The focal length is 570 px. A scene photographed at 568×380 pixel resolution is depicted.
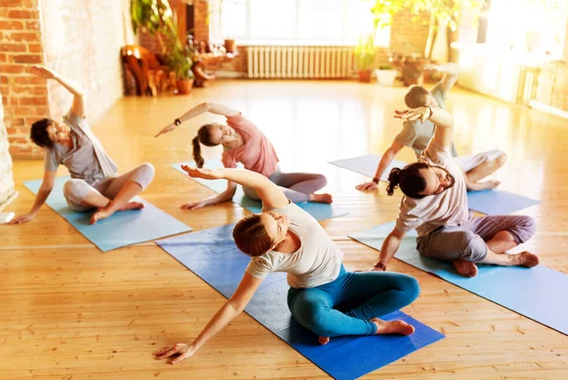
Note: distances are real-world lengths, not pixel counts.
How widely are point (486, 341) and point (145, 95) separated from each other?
7.26 metres

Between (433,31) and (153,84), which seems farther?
(433,31)

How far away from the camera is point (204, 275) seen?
113 inches

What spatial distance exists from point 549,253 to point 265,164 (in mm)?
1803

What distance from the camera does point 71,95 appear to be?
5672mm

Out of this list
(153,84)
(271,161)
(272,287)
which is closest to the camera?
(272,287)

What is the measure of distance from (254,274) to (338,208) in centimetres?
190

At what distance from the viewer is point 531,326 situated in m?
2.43

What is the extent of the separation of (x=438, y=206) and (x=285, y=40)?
29.0ft

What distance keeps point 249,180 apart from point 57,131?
1.79 metres

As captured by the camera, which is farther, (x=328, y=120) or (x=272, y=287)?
(x=328, y=120)

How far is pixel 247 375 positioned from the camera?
2.09 m

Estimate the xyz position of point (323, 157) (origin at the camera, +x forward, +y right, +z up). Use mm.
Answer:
(5281, 366, 306)

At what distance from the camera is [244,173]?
6.65 ft

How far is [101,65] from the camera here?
23.1 feet

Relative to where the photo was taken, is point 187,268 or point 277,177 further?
point 277,177

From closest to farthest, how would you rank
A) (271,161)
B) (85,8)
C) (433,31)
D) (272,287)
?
(272,287), (271,161), (85,8), (433,31)

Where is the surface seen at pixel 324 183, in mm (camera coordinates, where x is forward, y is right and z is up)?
(3952, 281, 44)

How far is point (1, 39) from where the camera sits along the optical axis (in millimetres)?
4626

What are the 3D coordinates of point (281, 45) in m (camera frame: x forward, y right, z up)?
(10.71, -0.06, 2.71)

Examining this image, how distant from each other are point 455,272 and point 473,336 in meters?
0.60

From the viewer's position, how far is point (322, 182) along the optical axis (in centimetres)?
395

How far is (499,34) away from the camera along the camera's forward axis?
9288mm
